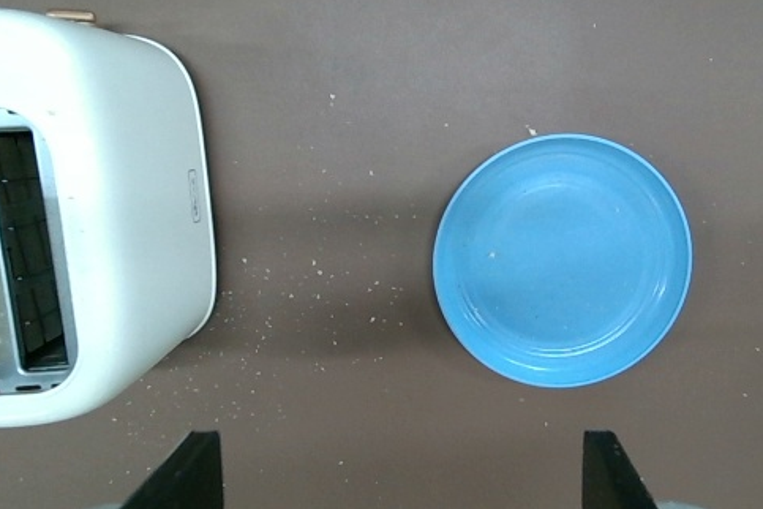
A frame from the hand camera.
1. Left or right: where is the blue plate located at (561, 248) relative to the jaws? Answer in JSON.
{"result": "right"}
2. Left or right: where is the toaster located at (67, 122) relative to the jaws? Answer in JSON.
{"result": "left"}
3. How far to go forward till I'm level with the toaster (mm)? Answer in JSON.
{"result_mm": 148}
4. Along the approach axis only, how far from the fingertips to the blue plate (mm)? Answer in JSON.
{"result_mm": 320}
